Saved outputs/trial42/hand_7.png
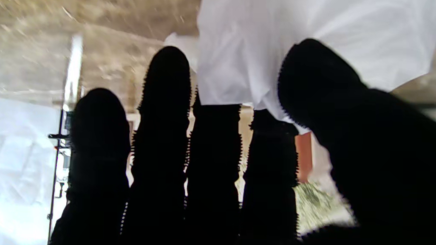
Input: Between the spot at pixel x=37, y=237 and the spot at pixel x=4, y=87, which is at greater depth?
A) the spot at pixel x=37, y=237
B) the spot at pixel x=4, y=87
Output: A
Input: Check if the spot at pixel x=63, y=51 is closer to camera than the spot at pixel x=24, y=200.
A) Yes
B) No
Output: A
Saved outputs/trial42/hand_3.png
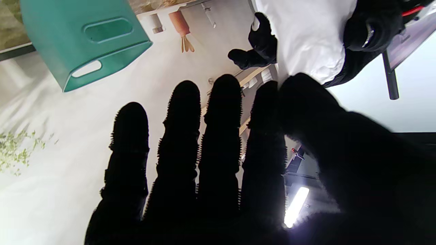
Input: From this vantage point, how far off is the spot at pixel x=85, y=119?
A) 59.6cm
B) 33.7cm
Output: A
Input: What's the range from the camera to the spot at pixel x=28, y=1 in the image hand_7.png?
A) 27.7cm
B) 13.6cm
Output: B
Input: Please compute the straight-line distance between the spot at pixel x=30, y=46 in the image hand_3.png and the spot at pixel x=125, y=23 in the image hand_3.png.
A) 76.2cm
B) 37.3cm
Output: B
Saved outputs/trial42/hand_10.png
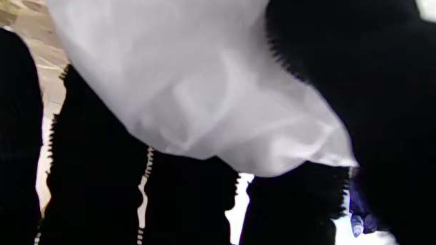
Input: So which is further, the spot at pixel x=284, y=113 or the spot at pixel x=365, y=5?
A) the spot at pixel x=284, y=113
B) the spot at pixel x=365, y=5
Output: A
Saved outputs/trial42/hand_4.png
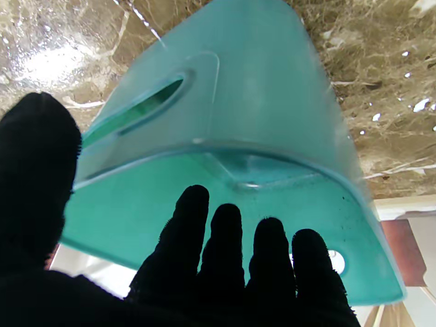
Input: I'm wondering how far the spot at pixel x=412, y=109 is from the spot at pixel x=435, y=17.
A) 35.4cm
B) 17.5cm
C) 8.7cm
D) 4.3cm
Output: C
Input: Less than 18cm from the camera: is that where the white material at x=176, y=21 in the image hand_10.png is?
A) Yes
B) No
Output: A
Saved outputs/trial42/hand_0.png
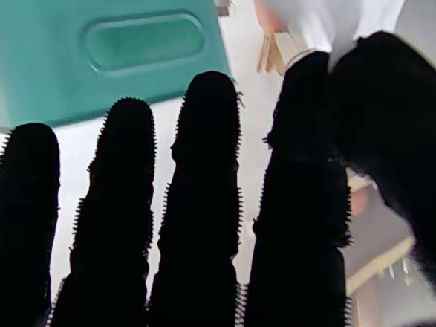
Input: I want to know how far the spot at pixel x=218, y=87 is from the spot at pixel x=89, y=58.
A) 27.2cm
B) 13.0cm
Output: B
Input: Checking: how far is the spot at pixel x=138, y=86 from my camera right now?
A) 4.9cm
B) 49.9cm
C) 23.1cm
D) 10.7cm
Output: C
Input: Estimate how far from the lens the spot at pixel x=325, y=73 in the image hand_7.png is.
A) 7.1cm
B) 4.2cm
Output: A
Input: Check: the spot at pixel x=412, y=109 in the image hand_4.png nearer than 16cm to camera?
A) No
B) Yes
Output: A
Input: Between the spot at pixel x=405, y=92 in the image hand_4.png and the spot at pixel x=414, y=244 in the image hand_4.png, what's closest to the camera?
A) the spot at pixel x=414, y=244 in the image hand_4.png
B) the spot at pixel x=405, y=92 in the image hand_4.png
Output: B
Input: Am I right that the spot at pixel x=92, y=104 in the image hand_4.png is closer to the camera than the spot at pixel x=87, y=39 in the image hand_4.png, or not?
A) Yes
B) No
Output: B
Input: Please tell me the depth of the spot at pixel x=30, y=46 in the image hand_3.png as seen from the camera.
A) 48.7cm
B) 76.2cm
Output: A
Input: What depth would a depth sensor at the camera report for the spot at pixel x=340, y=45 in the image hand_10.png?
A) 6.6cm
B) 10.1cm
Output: A
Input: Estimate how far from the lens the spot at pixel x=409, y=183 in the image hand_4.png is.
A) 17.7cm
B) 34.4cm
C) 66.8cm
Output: B
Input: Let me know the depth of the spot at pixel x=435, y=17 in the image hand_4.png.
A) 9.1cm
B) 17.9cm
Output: B
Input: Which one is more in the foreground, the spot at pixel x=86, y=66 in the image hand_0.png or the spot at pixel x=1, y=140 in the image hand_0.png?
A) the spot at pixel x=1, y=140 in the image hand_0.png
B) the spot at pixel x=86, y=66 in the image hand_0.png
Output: B
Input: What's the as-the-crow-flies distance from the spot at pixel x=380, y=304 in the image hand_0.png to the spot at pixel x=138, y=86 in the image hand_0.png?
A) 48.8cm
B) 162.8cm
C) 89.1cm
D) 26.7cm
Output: C
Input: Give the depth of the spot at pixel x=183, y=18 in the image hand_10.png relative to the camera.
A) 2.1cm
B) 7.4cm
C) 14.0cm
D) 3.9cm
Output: B
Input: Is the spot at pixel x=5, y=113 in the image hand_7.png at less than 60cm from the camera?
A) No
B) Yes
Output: A
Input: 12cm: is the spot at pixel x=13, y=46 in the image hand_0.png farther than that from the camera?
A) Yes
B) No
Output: A
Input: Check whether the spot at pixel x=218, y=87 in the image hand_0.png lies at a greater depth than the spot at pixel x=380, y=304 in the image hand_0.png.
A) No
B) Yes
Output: A
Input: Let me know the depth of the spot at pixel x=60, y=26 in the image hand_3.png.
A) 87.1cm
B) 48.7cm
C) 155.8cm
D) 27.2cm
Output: D
